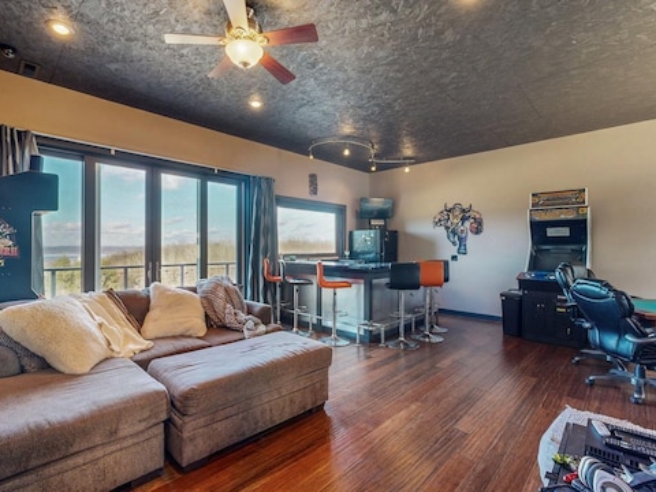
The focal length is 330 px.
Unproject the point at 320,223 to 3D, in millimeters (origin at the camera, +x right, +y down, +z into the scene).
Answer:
(-201, -453, 6644)

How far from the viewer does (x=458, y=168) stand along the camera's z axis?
6343mm

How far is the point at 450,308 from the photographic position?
649 cm

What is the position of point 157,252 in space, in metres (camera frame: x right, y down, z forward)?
(-2.20, 0.08, 4.00)

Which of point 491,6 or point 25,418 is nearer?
point 25,418

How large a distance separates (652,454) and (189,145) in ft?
15.6

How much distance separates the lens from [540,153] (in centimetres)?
554

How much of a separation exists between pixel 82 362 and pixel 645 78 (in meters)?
5.50

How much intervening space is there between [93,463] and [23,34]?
3101mm

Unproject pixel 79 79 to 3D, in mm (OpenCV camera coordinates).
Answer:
(-2481, -1652, 3025)

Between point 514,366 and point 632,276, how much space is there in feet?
8.32

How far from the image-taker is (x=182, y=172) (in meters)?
4.25

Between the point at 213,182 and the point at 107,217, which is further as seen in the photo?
the point at 213,182

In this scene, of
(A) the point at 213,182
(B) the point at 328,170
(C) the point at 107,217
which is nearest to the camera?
(C) the point at 107,217

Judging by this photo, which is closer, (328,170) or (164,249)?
(164,249)

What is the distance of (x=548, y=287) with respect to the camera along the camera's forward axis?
15.4 feet

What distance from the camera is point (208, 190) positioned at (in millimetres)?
4616

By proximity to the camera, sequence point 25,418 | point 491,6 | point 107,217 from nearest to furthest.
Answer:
1. point 25,418
2. point 491,6
3. point 107,217

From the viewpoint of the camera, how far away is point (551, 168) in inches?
215

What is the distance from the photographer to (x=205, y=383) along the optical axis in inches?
75.4

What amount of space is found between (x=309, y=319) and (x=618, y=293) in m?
3.41

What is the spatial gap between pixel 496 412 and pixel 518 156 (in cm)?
444

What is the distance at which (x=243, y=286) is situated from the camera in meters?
4.98
